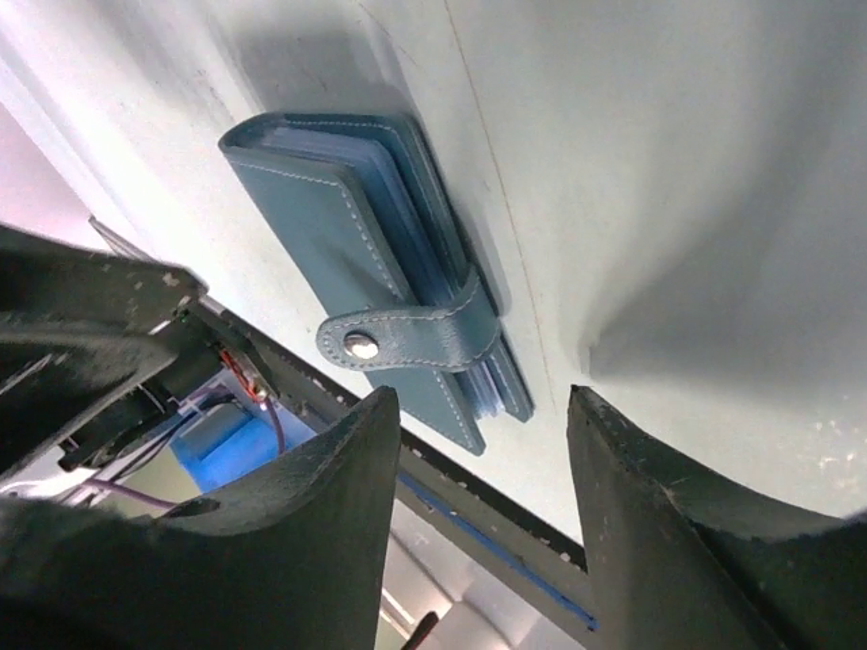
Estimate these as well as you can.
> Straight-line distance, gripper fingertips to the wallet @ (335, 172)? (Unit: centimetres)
about 6.4 centimetres
